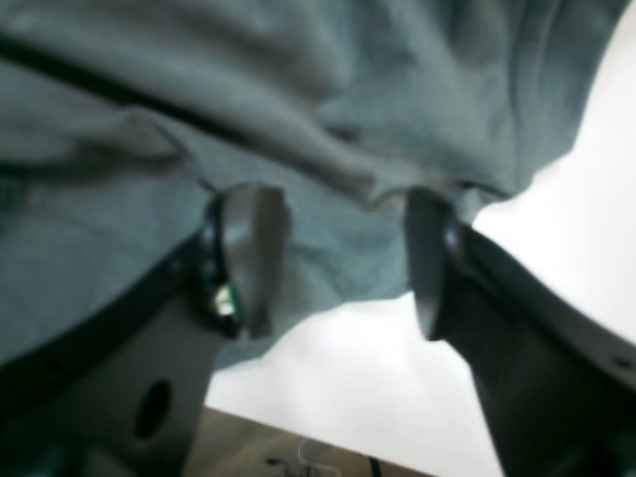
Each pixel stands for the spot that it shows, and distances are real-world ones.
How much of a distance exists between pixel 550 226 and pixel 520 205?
21 millimetres

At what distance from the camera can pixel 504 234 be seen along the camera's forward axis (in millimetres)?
157

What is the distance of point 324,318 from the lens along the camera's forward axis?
164mm

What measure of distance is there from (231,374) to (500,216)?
5.52 inches

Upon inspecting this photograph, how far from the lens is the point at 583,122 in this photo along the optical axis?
0.461ft

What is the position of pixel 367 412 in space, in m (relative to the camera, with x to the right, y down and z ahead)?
(0.026, 0.092, 0.189)

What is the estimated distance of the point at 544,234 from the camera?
0.521 feet

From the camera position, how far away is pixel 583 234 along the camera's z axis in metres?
0.161

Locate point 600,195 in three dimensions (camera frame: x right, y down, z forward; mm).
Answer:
(128, -20, 154)

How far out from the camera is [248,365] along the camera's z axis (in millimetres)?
170

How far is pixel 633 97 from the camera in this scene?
139 millimetres

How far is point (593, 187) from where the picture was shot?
6.01 inches

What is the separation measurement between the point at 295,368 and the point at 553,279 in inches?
5.19

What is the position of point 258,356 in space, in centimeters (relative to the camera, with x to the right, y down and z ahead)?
(-2.7, 5.4, 16.8)

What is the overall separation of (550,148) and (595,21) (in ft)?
0.149

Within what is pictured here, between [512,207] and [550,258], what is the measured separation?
37 millimetres

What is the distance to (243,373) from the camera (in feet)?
0.561

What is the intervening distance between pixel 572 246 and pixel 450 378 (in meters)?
0.090
